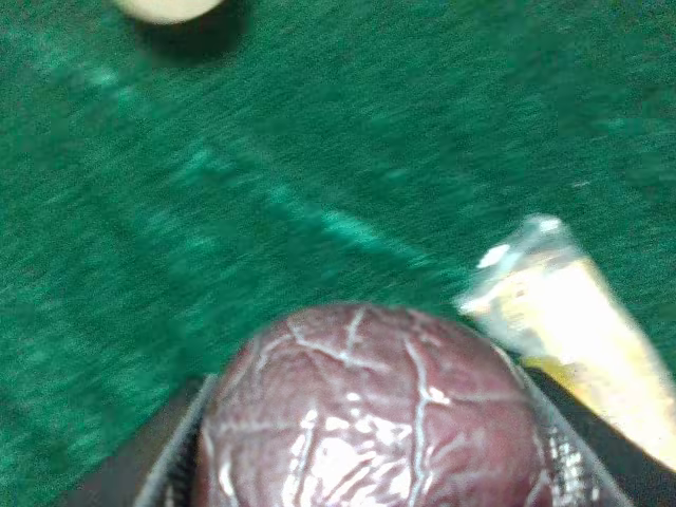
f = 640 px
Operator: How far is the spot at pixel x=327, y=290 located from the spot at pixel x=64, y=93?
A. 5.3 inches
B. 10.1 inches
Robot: A
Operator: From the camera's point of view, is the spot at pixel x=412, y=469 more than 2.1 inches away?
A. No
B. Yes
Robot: B
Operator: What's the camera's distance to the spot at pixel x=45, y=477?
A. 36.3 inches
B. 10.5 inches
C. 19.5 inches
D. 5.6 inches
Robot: B
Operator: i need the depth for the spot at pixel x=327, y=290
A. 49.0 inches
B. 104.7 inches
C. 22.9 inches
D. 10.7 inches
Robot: D
